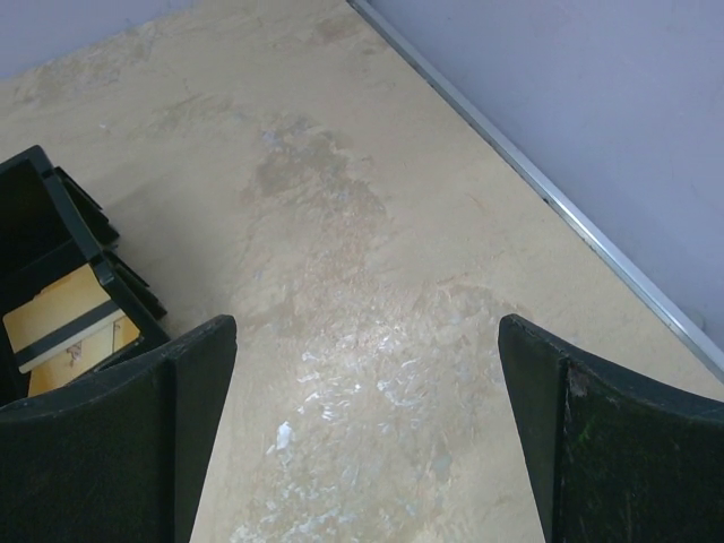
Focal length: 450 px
**Find the depth of the surface at (x=596, y=353).**
Approx. 11.1 in

**Find the depth of the surface at (x=353, y=263).**
Approx. 12.9 in

**Find the depth of the surface at (x=172, y=358).**
Approx. 4.1 in

**Find the depth of the surface at (x=588, y=292).**
Approx. 11.9 in

**Find the depth of the surface at (x=183, y=85).**
Approx. 17.5 in

**Find the depth of the surface at (x=545, y=61).**
Approx. 13.0 in

